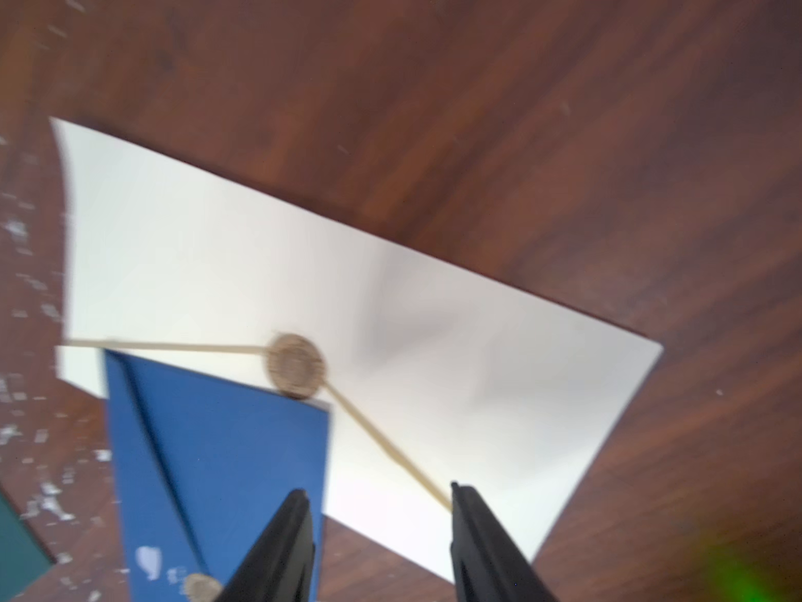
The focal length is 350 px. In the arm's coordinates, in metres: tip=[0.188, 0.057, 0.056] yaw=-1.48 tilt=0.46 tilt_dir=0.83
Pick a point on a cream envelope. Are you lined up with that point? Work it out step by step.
Cream envelope: pixel (377, 491)
Spot straight below the gripper: (399, 437)
Offset right in the image: about -0.009 m
Offset up in the image: about -0.023 m
Image right, in the arm's axes = (cos(yaw), sin(yaw)) = (cos(-1.48), sin(-1.48)) = (0.091, -0.996)
Image up, in the arm's axes = (-sin(yaw), cos(yaw)) = (0.996, 0.091)
Move = offset right * image right + offset up * image up = -0.009 * (0.091, -0.996) + (-0.023) * (0.996, 0.091) = (-0.024, 0.007) m
New position = tip + move = (0.188, 0.057) + (-0.024, 0.007) = (0.164, 0.064) m
Length of the move = sqrt((-0.024)^2 + 0.007^2) = 0.025 m
Lined up (within 0.02 m)? 0.025 >= 0.02, so no
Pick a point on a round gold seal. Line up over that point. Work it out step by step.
Round gold seal: pixel (295, 365)
Spot straight below the gripper: (399, 437)
Offset right in the image: about -0.044 m
Offset up in the image: about 0.023 m
Image right, in the arm's axes = (cos(yaw), sin(yaw)) = (cos(-1.48), sin(-1.48)) = (0.091, -0.996)
Image up, in the arm's axes = (-sin(yaw), cos(yaw)) = (0.996, 0.091)
Move = offset right * image right + offset up * image up = -0.044 * (0.091, -0.996) + 0.023 * (0.996, 0.091) = (0.019, 0.046) m
New position = tip + move = (0.188, 0.057) + (0.019, 0.046) = (0.207, 0.103) m
Length of the move = sqrt(0.019^2 + 0.046^2) = 0.050 m
Already lined up (within 0.02 m)? 0.050 >= 0.02, so no
